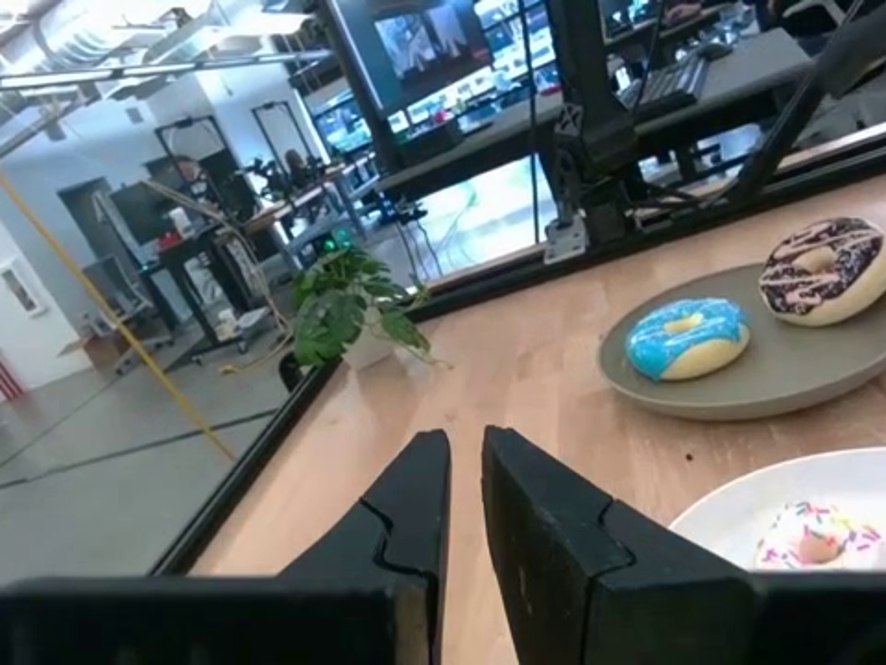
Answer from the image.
Prompt: The grey plate located at column 802, row 366 is on the left or the right of the end effector?
Response: Right

Prompt: Is the bright blue donut located at column 654, row 348 still farther away than 60 cm along the line the tool tip is pointing?
Response: Nope

Prompt: Say whether the arm needs to shift left or right to align with the bright blue donut located at column 654, row 348.
Response: Right

